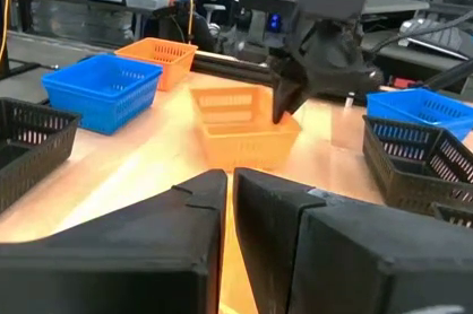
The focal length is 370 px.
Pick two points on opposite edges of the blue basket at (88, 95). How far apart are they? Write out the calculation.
True size: about 17.6 cm
Edges: (42, 79), (151, 104)
Size in the image = sqrt((151 - 42)^2 + (104 - 79)^2) = 112 px
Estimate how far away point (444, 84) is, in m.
0.705
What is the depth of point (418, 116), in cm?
64.9
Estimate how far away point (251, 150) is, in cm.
45.3
